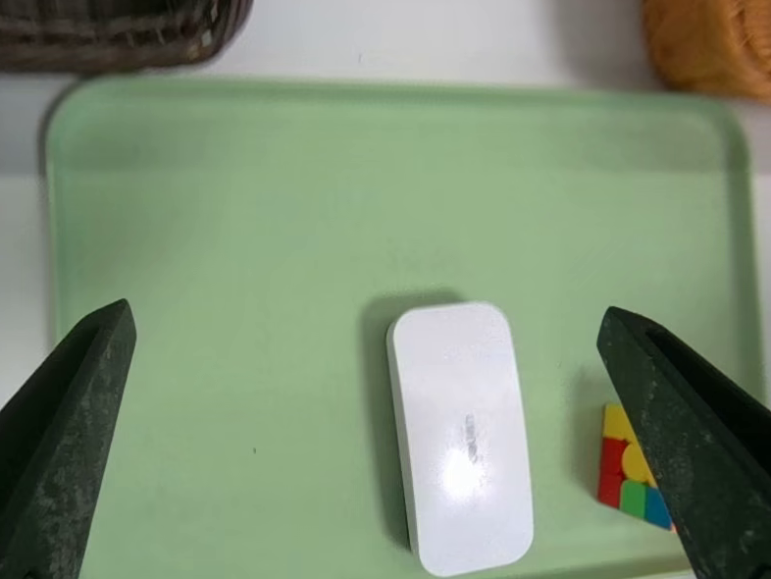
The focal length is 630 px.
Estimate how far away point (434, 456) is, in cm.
29.8
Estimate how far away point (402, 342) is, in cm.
30.3
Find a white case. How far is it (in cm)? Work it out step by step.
Position in the image: (461, 436)
Edge pixels: (445, 304), (478, 572)
Size in pixels = sqrt((478 - 445)^2 + (572 - 304)^2) = 270 px
Real size: about 13.1 cm
Depth = focal length * real size / size in pixels = 630 * 13.1 / 270 = 30.6 cm
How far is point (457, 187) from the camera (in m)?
0.340
